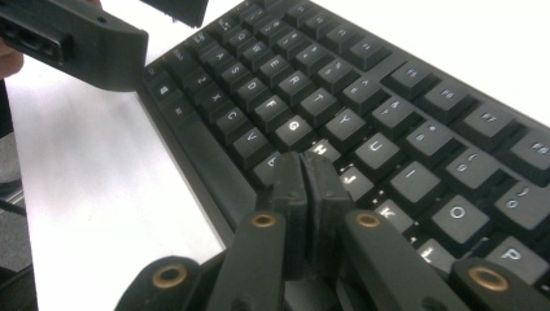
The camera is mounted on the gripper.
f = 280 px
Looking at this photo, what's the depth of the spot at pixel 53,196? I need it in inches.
6.8
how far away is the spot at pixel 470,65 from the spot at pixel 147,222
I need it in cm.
19.6
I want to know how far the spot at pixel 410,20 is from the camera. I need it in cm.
18.5
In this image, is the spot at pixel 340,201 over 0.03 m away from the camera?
Yes
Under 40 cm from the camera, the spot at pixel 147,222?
Yes
